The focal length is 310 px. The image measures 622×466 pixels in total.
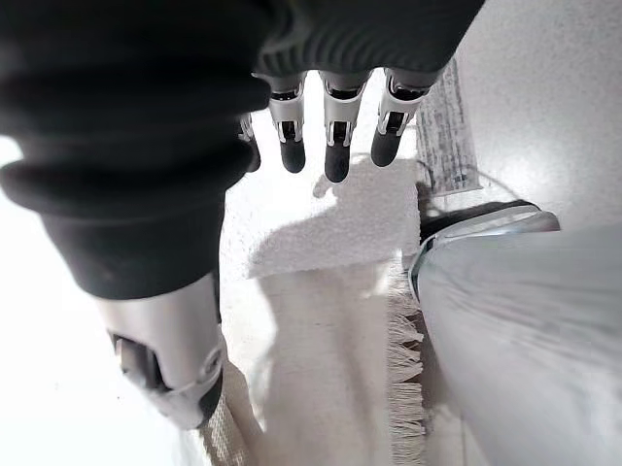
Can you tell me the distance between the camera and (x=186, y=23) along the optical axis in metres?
0.055

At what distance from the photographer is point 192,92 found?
60mm

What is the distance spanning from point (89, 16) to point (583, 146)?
0.698 meters

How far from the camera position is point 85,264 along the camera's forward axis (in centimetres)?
9.4

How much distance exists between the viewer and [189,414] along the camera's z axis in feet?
0.441

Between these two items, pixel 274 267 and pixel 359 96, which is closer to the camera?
pixel 359 96

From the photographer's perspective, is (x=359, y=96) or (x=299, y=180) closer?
(x=359, y=96)

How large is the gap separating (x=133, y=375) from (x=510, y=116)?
2.017ft

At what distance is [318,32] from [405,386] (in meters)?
0.387

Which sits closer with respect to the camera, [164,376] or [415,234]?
[164,376]

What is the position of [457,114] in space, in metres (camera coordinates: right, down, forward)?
(0.254, -0.211, 0.485)

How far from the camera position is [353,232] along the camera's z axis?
1.155ft

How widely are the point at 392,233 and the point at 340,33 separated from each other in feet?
0.977

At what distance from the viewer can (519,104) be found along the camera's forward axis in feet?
1.623

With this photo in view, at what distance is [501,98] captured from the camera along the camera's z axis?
0.492 metres

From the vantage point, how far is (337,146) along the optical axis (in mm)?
175

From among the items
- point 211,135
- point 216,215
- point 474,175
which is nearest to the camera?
point 211,135

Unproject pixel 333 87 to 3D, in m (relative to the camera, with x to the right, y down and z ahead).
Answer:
(0.016, -0.070, 0.134)

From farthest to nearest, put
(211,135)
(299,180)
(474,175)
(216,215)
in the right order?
1. (474,175)
2. (299,180)
3. (216,215)
4. (211,135)

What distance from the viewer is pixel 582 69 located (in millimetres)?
489

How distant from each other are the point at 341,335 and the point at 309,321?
42 millimetres

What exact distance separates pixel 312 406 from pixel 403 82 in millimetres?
348

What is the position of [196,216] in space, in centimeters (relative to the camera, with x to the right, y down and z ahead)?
(-3.2, -1.0, 9.8)
